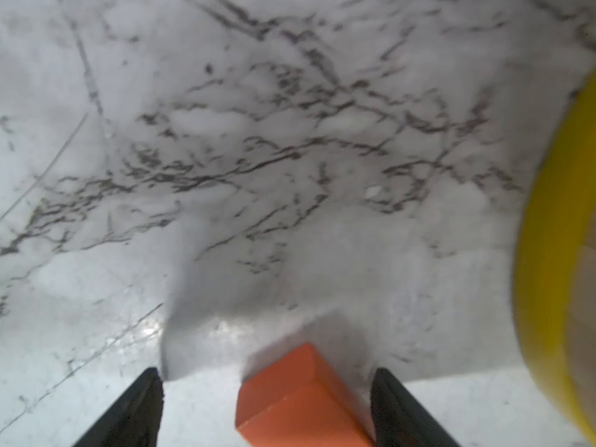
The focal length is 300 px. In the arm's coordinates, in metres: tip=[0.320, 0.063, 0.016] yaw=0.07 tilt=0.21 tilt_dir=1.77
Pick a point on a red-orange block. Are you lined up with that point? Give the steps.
Red-orange block: pixel (296, 405)
Going straight down, the gripper lands at: (265, 387)
Gap right in the picture ≈ 0.009 m
Gap up in the picture ≈ 0.001 m
Picture right, in the arm's axes = (cos(yaw), sin(yaw)) = (cos(0.07), sin(0.07)) = (0.998, 0.070)
Picture up, in the arm's axes = (-sin(yaw), cos(yaw)) = (-0.070, 0.998)
Move = gap right × picture right + gap up × picture up = 0.009 × (0.998, 0.070) + 0.001 × (-0.070, 0.998) = (0.009, 0.002) m
Target = tip + move = (0.320, 0.063) + (0.009, 0.002) = (0.329, 0.065) m
Distance to move = √(0.009² + 0.002²) = 0.009 m
Lined up (within 0.02 m)? 0.009 < 0.02, so yes
